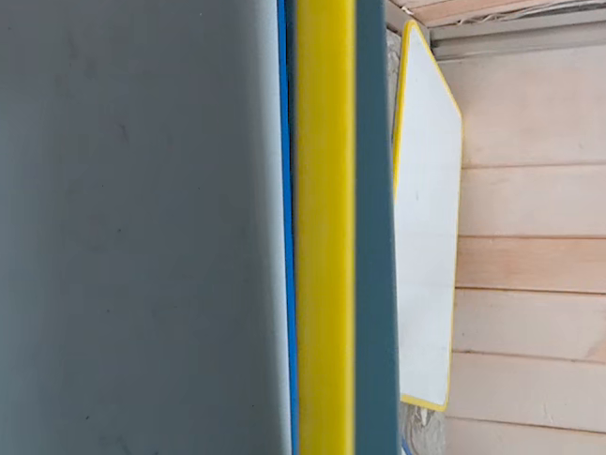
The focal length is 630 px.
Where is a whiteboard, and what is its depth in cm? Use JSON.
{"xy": [429, 120], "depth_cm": 59.7}
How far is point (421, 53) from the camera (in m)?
0.584
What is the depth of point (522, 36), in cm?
66.9
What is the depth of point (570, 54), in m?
0.666
